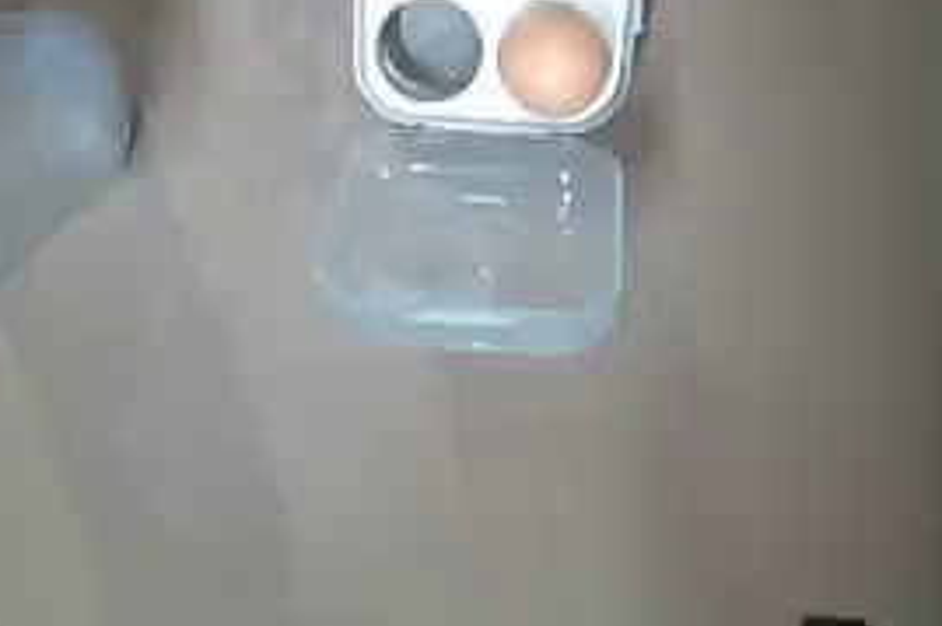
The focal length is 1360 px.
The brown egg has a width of 41 millimeters.
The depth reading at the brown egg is 496 millimeters.
